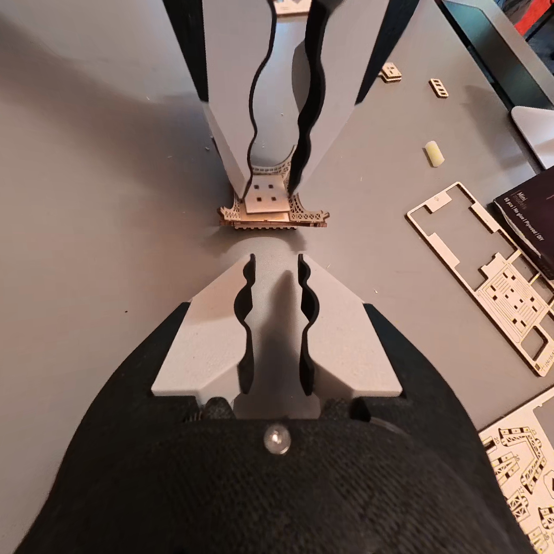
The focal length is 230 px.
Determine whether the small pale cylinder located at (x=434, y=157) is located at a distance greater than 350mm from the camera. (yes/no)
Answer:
no
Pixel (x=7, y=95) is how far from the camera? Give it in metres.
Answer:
0.161
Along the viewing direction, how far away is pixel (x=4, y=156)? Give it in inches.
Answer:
5.8
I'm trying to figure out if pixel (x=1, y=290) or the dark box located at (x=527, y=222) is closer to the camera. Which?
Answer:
pixel (x=1, y=290)
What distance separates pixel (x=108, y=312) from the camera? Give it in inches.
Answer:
5.2
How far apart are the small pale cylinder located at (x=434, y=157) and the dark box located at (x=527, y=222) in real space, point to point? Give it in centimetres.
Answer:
10.5
